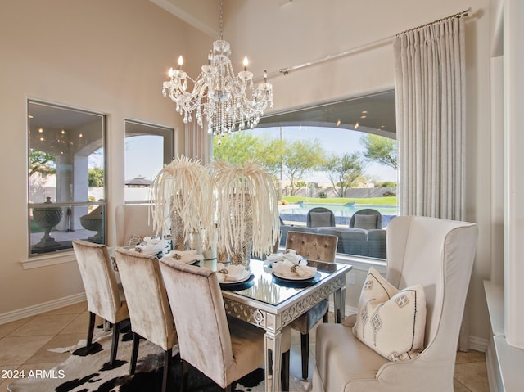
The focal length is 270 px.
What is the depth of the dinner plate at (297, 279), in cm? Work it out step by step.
Edges: (272, 275), (315, 276)
Actual size ≈ 27.4 cm
Size in pixels = √((315 - 272)² + (276 - 275)²) = 43 px
Distance from the camera = focal length × actual size / size in pixels = 270 × 27.4 / 43 = 172.0 cm
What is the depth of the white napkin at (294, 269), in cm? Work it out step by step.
Edges: (272, 266), (314, 276)
Actual size ≈ 29.2 cm
Size in pixels = √((314 - 272)² + (276 - 266)²) = 43 px
Distance from the camera = focal length × actual size / size in pixels = 270 × 29.2 / 43 = 183.3 cm
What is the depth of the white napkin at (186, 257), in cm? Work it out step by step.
Edges: (165, 256), (201, 255)
Actual size ≈ 27.6 cm
Size in pixels = √((201 - 165)² + (256 - 255)²) = 36 px
Distance from the camera = focal length × actual size / size in pixels = 270 × 27.6 / 36 = 207.0 cm
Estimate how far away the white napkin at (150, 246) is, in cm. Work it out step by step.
Edges: (135, 245), (165, 249)
Actual size ≈ 26.4 cm
Size in pixels = √((165 - 135)² + (249 - 245)²) = 30 px
Distance from the camera = focal length × actual size / size in pixels = 270 × 26.4 / 30 = 237.6 cm
